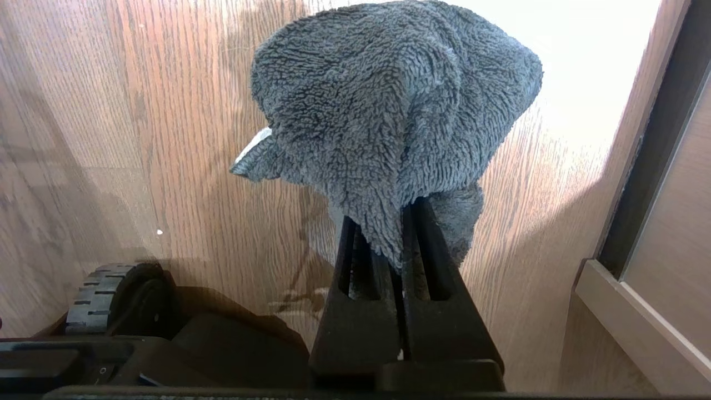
[INFO] viewer distance to the floor near (x=166, y=139): 0.453 meters
[INFO] the point at (x=25, y=381) camera range: 0.316 meters
[INFO] camera range to the point at (x=124, y=301): 0.436 meters
[INFO] the point at (x=55, y=204) depth (from camera): 0.491 meters
[INFO] estimated depth of the point at (x=108, y=58): 0.414 meters
